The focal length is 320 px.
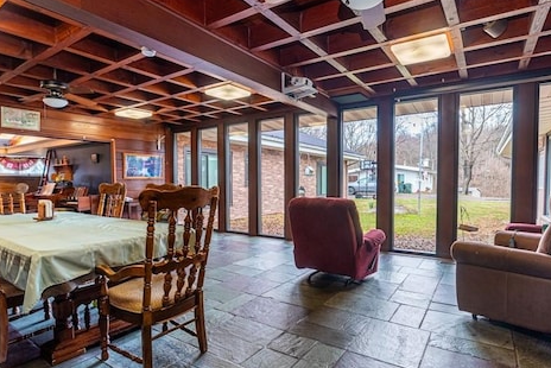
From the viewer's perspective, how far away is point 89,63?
447cm

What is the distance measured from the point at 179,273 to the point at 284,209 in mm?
4744

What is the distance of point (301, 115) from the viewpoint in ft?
21.0

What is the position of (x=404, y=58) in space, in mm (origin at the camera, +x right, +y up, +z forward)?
(1489, 1433, 3775)

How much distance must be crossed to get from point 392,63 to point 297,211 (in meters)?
2.17

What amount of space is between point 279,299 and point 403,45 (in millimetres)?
2937

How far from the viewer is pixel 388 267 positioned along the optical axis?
4322 millimetres

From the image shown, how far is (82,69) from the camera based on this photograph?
444 cm

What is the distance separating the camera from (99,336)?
2.23 meters

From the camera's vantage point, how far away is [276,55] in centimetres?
407

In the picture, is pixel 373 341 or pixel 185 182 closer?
pixel 373 341

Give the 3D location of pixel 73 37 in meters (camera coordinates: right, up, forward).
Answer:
(-2.03, 1.46, 3.35)

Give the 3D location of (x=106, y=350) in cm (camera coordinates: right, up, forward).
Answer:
(-113, -112, 208)

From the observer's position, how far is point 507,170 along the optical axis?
4.55m

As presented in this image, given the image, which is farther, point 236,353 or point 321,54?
point 321,54

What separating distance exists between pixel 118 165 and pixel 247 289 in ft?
17.8

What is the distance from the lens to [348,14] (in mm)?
2891

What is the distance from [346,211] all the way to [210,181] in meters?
5.40

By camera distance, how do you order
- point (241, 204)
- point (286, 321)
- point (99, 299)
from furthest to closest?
1. point (241, 204)
2. point (286, 321)
3. point (99, 299)

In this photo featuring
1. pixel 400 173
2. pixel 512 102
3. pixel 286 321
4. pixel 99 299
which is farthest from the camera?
pixel 400 173

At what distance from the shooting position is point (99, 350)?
222cm

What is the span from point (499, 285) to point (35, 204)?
942 cm

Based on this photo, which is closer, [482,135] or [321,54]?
[321,54]
